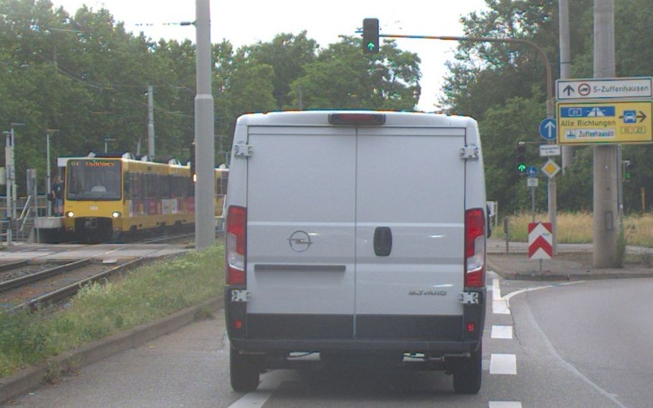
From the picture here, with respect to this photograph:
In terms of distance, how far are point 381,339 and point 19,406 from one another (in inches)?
108

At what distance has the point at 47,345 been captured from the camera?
770 inches

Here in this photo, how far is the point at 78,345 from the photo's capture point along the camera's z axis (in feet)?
70.8

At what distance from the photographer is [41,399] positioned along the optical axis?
59.1 feet

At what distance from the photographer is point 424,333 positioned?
17.2 meters

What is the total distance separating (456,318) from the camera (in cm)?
1715

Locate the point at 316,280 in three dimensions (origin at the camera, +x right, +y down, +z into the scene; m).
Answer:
(-0.08, 0.56, 17.22)

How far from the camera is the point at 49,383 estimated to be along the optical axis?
18.4 meters

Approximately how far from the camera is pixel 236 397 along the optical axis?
724 inches

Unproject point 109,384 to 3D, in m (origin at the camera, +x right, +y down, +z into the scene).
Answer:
(-1.84, 1.52, 19.66)

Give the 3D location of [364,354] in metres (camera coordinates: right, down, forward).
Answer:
(0.28, 1.10, 17.14)

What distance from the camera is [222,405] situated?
57.7 ft

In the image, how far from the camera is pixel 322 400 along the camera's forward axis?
18099mm
